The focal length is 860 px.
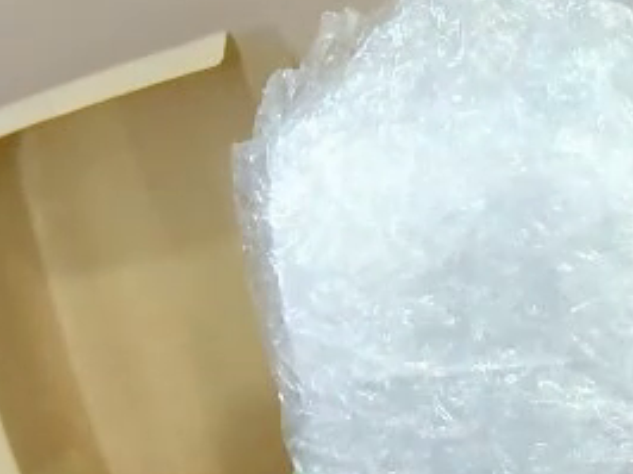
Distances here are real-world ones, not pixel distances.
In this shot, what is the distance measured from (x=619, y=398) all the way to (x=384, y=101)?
0.152 ft

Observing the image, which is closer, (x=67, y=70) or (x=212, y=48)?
(x=212, y=48)

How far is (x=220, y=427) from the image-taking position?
49.5cm

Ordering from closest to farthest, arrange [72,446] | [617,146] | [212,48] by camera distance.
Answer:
[617,146] < [212,48] < [72,446]

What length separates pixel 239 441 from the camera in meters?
0.493

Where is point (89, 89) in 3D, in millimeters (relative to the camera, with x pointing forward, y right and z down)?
(396, -109, -67)

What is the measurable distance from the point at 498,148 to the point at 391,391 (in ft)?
0.109

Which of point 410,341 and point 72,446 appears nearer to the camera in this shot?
point 410,341

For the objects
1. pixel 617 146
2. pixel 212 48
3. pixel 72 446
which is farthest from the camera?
pixel 72 446

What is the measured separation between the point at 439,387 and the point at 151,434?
16.90 inches

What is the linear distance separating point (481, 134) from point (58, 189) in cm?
44.1

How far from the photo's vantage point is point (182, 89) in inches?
18.75

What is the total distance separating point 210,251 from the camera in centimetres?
48.4

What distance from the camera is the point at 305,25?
1.500 ft

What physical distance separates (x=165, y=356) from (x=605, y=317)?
1.386ft

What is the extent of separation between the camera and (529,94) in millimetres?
97

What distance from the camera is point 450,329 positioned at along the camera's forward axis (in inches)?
4.07

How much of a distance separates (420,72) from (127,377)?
43.6 cm

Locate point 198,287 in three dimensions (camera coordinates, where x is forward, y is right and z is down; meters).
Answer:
(0.488, -0.067, 0.028)

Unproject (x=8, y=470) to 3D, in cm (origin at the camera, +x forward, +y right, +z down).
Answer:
(43.8, -16.9, 12.5)

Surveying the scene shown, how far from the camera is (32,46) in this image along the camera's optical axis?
19.70 inches

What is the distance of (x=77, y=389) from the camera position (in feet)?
1.687
